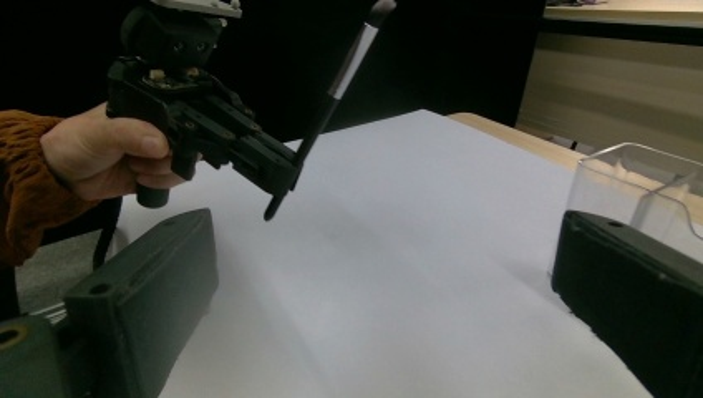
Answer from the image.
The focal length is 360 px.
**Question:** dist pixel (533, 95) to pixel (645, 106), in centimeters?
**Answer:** roughly 43.3 centimeters

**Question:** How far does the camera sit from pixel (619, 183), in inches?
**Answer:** Its depth is about 8.6 inches.

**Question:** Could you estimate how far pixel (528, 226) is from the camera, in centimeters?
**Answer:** 34.4 centimeters, roughly.

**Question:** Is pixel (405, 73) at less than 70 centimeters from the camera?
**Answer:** Nope.

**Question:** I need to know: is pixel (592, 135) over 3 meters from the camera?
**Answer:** Nope.

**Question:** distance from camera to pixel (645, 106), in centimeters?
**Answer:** About 123.9 centimeters from the camera.

